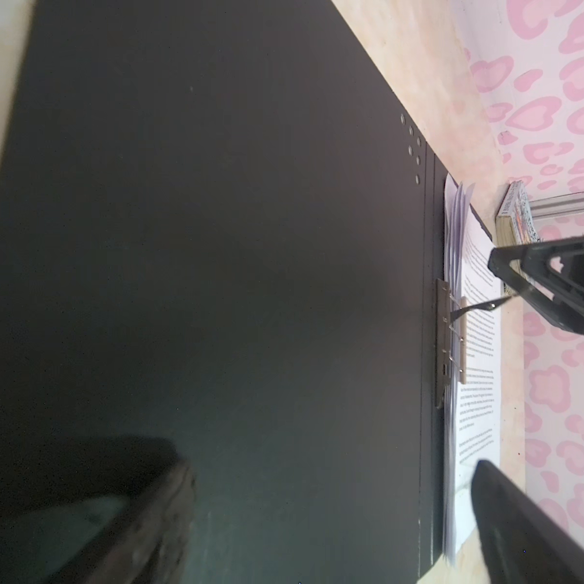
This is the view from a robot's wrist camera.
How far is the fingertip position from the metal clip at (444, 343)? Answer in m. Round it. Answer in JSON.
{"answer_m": 0.21}
